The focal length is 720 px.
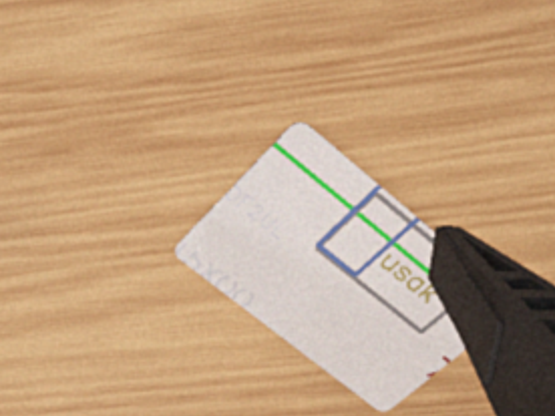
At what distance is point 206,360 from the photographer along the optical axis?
0.225 metres

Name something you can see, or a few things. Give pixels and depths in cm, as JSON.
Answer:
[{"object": "card", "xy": [328, 268], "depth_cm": 21.1}]

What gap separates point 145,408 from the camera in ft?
0.762

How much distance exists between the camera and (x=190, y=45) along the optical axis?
0.599 feet

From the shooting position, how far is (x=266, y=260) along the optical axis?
0.687 feet

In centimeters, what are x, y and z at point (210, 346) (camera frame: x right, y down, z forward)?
(-2.1, 4.2, 22.3)

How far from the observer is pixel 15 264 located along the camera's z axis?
0.682 feet

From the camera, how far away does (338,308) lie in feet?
0.712

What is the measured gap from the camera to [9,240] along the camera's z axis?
205 mm

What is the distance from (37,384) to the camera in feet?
0.745
